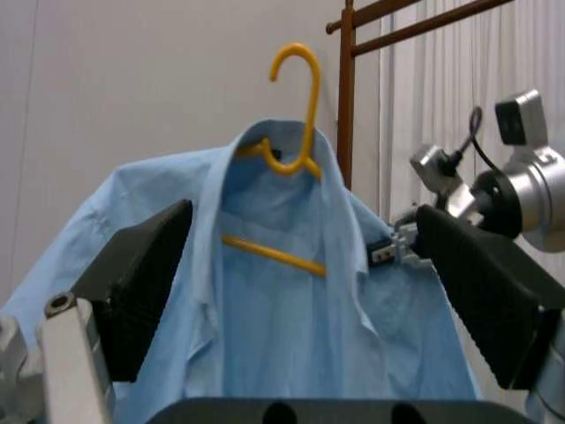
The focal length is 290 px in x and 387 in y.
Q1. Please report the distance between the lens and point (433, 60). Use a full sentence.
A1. In camera coordinates, point (433, 60) has a depth of 40.8 inches.

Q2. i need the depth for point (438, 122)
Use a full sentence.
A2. Along the camera's viewing axis, point (438, 122) is 40.6 inches out.

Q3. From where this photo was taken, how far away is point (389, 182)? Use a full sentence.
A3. The distance from the camera to point (389, 182) is 43.7 inches.

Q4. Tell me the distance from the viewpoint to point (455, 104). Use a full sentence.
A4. From where the picture was taken, point (455, 104) is about 39.8 inches away.

